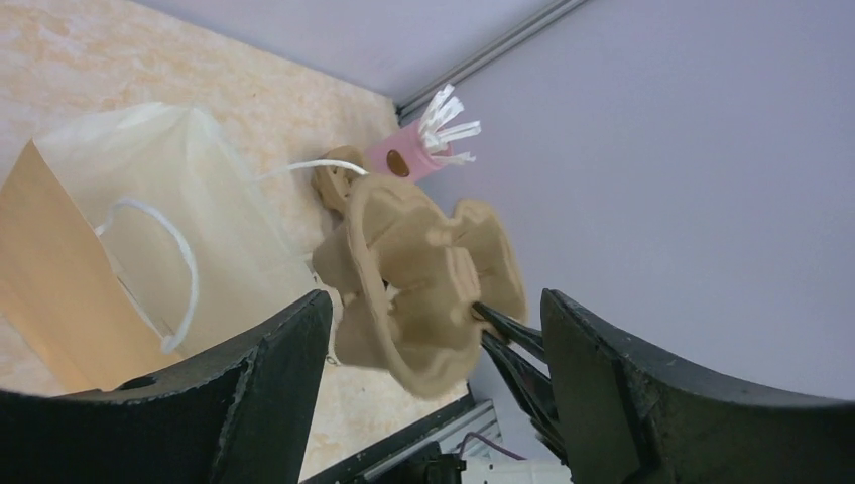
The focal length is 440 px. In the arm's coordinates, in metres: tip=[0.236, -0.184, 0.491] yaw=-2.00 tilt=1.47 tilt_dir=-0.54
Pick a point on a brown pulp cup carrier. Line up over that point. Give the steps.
Brown pulp cup carrier: pixel (407, 333)
Going straight down, the gripper lands at: (55, 431)
Offset right in the image ≈ 0.063 m
Offset up in the image ≈ 0.022 m
Image right, in the arm's axes = (cos(yaw), sin(yaw)) = (cos(-2.00), sin(-2.00)) = (-0.416, -0.909)
Image up, in the arm's axes = (-sin(yaw), cos(yaw)) = (0.909, -0.416)
Move = offset right × image right + offset up × image up = 0.063 × (-0.416, -0.909) + 0.022 × (0.909, -0.416) = (-0.006, -0.066) m
Target = tip + move = (0.236, -0.184) + (-0.006, -0.066) = (0.230, -0.250) m
Length of the move = √((-0.006)² + (-0.066)²) = 0.066 m
Lined up to begin with (within 0.02 m)? 0.066 ≥ 0.02, so no
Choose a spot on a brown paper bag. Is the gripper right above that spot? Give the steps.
Brown paper bag: pixel (173, 151)
Going straight down, the gripper lands at: (55, 431)
Offset right in the image ≈ -0.042 m (as if seen from straight overhead; perspective puts the point's pixel right of the landing spot)
Offset up in the image ≈ 0.194 m
Image right, in the arm's axes = (cos(yaw), sin(yaw)) = (cos(-2.00), sin(-2.00)) = (-0.416, -0.909)
Image up, in the arm's axes = (-sin(yaw), cos(yaw)) = (0.909, -0.416)
Move = offset right × image right + offset up × image up = -0.042 × (-0.416, -0.909) + 0.194 × (0.909, -0.416) = (0.194, -0.043) m
Target = tip + move = (0.236, -0.184) + (0.194, -0.043) = (0.430, -0.227) m
Length of the move = √(0.194² + (-0.043)²) = 0.199 m
Lined up (within 0.02 m)? 0.199 ≥ 0.02, so no
